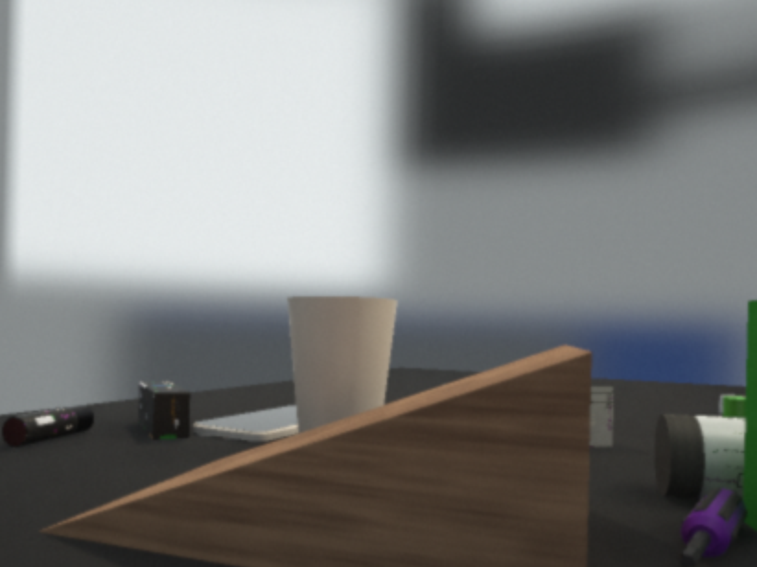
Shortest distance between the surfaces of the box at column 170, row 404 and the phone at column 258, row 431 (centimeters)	0.7 cm
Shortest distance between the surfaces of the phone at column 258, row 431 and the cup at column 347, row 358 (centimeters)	3.9 cm
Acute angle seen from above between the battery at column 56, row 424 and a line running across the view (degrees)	80°
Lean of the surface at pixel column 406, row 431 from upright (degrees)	0°
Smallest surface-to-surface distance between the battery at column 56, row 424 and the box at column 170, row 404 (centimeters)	3.8 cm
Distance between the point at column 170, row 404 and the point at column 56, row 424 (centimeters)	8.0 cm
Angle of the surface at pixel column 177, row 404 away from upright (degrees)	0°
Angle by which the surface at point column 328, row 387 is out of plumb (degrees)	6°
